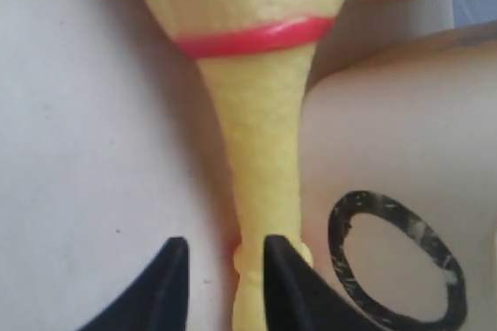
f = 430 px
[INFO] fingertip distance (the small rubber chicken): 0.07 m
